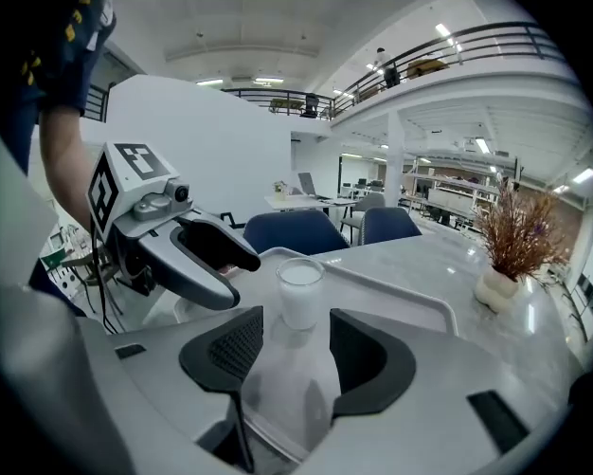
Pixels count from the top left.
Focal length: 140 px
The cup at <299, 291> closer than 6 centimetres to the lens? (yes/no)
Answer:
No.
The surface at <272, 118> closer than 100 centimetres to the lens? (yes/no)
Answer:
No.
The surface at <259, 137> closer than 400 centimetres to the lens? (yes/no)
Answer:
Yes.
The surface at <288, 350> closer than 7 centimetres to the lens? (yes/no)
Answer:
No.
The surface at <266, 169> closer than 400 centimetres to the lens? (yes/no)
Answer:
Yes.
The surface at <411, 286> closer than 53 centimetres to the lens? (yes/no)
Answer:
Yes.
